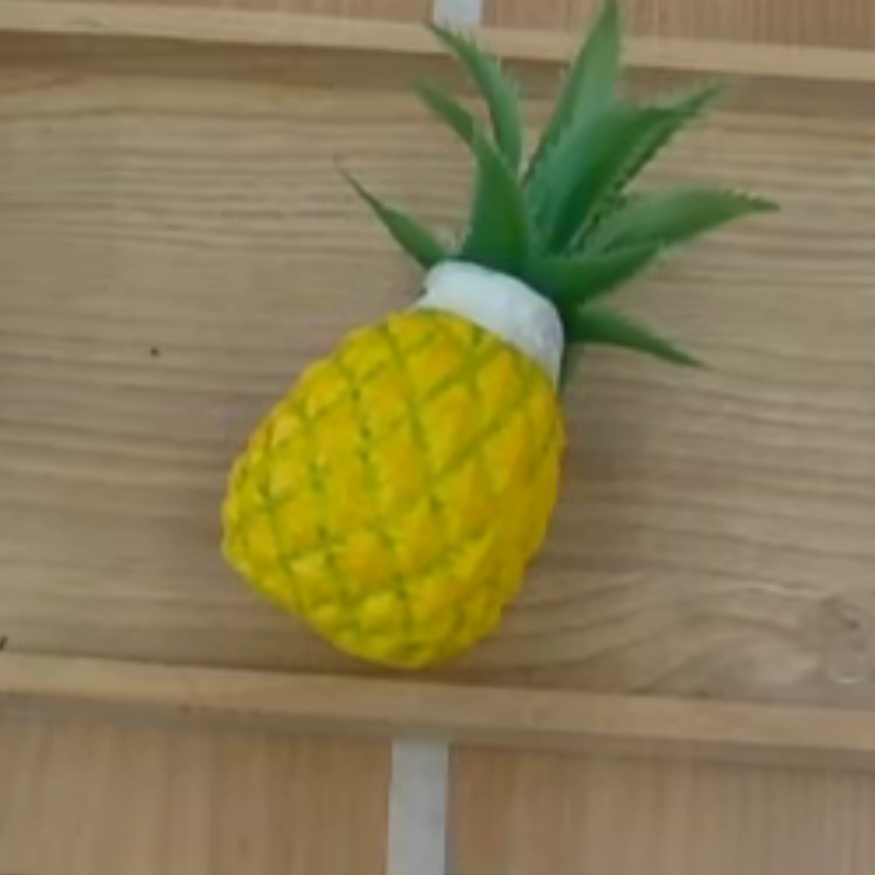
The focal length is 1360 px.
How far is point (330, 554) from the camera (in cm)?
23.5
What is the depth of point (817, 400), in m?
0.30
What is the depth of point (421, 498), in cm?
23.4
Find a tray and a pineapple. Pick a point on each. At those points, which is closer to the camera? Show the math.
Tray: pixel (803, 558), depth ≈ 29.0 cm
Pineapple: pixel (393, 495), depth ≈ 23.4 cm
Depths: 23.4 < 29.0
Answer: pineapple
